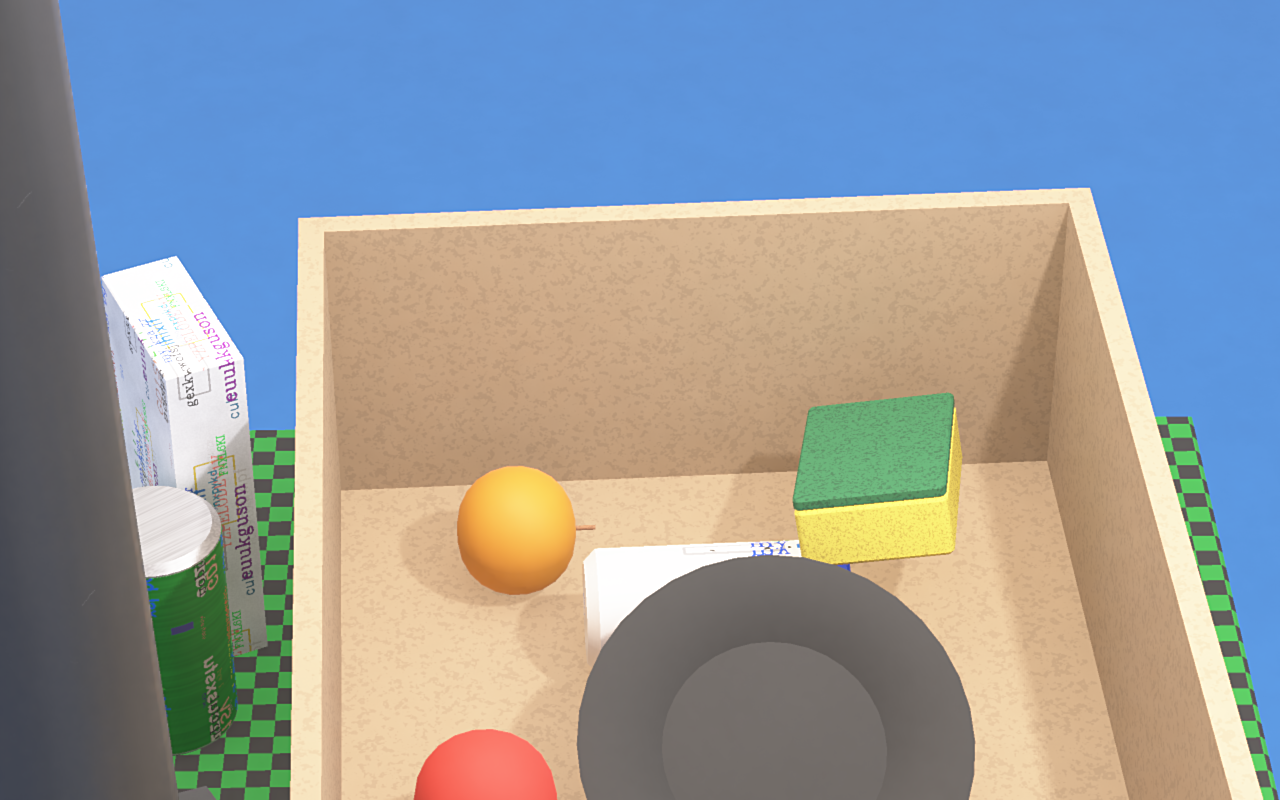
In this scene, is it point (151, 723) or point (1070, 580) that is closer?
point (151, 723)

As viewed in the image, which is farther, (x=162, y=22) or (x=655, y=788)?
(x=162, y=22)

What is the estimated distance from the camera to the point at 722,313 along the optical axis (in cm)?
188.3

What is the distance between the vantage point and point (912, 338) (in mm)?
1901

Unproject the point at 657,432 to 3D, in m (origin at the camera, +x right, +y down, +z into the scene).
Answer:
(0.009, 0.017, 1.928)

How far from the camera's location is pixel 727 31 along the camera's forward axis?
11.347 ft

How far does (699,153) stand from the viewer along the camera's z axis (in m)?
3.298

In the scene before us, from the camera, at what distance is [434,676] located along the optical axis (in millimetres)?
1824

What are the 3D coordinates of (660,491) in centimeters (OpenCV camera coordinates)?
(1.1, 4.8, 193.7)

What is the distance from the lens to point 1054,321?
1900 millimetres

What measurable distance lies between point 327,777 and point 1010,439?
0.504 metres

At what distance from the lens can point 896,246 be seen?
1.864 m

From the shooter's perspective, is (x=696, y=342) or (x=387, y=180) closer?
(x=696, y=342)

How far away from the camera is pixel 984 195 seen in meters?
1.860

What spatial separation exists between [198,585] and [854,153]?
5.422 feet

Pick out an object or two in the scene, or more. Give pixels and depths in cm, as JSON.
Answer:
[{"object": "box", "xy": [188, 417], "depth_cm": 173.9}]

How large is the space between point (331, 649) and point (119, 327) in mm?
200

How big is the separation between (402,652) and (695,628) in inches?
6.88
